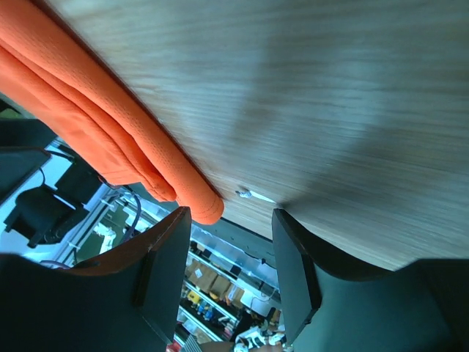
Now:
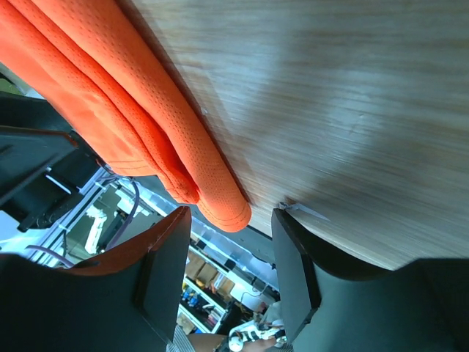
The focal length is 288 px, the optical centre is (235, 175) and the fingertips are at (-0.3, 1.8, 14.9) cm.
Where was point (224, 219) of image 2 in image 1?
[198, 212]
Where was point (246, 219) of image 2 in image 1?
[219, 212]
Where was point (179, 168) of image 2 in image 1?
[153, 170]
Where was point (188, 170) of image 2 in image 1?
[159, 170]
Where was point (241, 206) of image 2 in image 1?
[211, 199]
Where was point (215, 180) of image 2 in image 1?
[182, 176]
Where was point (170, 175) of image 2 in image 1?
[147, 177]
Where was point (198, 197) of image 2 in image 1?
[176, 195]
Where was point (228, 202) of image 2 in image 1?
[198, 196]
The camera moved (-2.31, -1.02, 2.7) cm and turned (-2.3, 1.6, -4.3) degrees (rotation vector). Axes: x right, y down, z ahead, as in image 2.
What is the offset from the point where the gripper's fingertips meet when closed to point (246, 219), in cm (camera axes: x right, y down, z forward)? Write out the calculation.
Same point in image 1: (219, 212)
Lens distortion: small
With the camera's turn undone = (219, 212) rotated by (2.3, -1.6, 4.3) degrees = (209, 199)
Disparity in x = 209 - 246 = -37 px
Pixels from centre = 209 - 235 = -26 px
Depth = (focal length * move right - pixels from centre * move ahead) / disparity = (288 * (-2.31) - (-26) * 2.7) / (-37) = (-665.28 - (-70.2)) / (-37) = -595.08 / (-37) = 16.1 cm
Right of the camera = (x - centre x) * depth / focal length = (246 - 235) * 16.1 / 288 = 0.6 cm
Down from the camera = (y - centre y) * depth / focal length = (219 - 175) * 16.1 / 288 = 2.5 cm
Offset = (right, down, depth) - fingertips = (0.6, 2.5, 16.1) - (-0.3, 1.8, 14.9) = (0.9, 0.7, 1.2) cm
Between the fingers? maybe
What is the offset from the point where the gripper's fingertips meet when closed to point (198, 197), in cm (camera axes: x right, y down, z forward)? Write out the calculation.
Same point in image 1: (176, 195)
Lens distortion: small
With the camera's turn undone = (176, 195) rotated by (2.3, -1.6, 4.3) degrees = (167, 179)
Disparity in x = 167 - 198 = -31 px
Pixels from centre = 167 - 235 = -68 px
Depth = (focal length * move right - pixels from centre * move ahead) / disparity = (288 * (-2.31) - (-68) * 2.7) / (-31) = (-665.28 - (-183.6)) / (-31) = -481.68 / (-31) = 15.5 cm
Right of the camera = (x - centre x) * depth / focal length = (198 - 235) * 15.5 / 288 = -2.0 cm
Down from the camera = (y - centre y) * depth / focal length = (197 - 175) * 15.5 / 288 = 1.2 cm
Offset = (right, down, depth) - fingertips = (-2.0, 1.2, 15.5) - (-0.3, 1.8, 14.9) = (-1.7, -0.6, 0.6) cm
Between the fingers? maybe
